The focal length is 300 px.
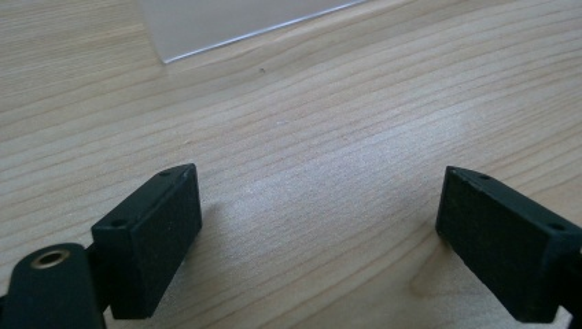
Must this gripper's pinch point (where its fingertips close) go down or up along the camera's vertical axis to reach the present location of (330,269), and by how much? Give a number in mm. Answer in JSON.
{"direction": "down", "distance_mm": 28}

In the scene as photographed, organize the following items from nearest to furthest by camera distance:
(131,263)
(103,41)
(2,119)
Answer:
(131,263) < (2,119) < (103,41)

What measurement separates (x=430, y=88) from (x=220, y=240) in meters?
0.109

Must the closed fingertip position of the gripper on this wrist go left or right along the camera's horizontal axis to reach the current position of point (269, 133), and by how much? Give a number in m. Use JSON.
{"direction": "left", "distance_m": 0.018}

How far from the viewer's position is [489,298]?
92 millimetres

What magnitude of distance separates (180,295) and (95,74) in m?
0.107

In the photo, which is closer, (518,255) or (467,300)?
(518,255)

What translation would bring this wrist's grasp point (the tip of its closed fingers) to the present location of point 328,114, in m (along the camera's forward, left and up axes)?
(0.012, -0.006, 0.027)

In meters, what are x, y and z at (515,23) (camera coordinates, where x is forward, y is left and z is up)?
(0.152, -0.116, 0.074)

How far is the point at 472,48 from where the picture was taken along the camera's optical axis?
14.4 cm

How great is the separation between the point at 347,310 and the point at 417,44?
12.6 cm

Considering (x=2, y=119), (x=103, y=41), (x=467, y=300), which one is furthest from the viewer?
(x=103, y=41)

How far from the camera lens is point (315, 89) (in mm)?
131

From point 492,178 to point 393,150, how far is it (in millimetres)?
43

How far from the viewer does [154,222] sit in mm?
64

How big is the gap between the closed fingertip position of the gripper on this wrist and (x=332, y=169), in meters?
0.008

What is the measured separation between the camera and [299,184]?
11.0 cm

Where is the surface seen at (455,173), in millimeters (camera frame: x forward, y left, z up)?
(81, -45, -2)

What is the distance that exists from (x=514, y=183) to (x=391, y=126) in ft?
0.162

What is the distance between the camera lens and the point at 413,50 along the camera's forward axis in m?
0.143

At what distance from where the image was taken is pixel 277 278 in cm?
9.4

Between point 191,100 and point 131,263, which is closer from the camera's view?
point 131,263

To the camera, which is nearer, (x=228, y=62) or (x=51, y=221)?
(x=51, y=221)

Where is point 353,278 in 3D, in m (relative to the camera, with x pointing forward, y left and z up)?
(0.095, -0.020, -0.036)

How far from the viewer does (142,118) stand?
12.3 cm

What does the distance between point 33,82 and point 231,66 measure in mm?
88

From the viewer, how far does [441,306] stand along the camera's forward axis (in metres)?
0.091
